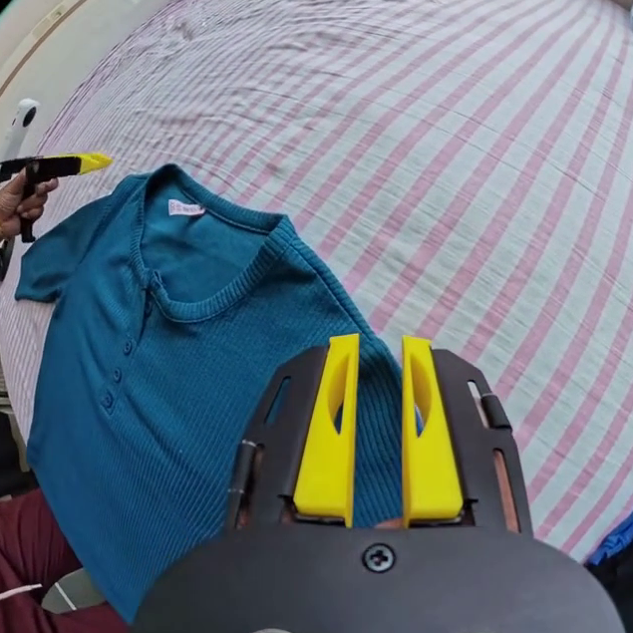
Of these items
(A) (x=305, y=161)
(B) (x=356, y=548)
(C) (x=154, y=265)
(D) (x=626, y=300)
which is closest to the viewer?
(B) (x=356, y=548)

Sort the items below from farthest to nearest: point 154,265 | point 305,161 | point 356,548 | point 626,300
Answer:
point 154,265
point 305,161
point 626,300
point 356,548

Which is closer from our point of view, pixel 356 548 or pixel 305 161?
pixel 356 548

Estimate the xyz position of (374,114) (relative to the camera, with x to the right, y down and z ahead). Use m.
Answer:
(0.050, -0.220, 0.255)

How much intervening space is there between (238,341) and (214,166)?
8.63 inches

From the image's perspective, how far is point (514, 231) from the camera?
18.9cm

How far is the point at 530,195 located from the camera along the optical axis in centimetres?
18.8

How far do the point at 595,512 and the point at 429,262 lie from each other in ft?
0.907

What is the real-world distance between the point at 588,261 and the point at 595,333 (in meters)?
0.065

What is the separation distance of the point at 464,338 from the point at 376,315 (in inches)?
2.84

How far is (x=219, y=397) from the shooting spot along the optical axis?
0.252m

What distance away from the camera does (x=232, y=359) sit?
10.05 inches

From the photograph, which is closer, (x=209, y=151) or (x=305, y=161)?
(x=305, y=161)

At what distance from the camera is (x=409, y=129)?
0.238 metres

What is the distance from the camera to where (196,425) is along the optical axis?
25.6cm

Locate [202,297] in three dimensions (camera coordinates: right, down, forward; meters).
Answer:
(-0.116, -0.020, 0.278)

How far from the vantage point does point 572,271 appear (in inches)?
6.50

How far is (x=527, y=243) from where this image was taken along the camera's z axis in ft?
0.602

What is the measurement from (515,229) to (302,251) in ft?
0.607

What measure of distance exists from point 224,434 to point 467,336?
0.753 feet

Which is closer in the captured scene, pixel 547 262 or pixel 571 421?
pixel 571 421

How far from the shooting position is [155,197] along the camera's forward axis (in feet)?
1.112

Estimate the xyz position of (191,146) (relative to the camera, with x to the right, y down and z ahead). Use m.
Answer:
(-0.190, -0.242, 0.350)
